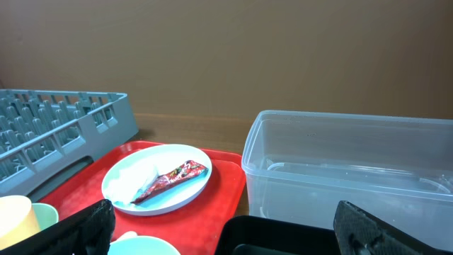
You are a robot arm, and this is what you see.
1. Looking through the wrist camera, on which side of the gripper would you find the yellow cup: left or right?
Left.
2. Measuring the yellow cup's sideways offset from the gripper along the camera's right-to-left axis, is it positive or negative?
Positive.
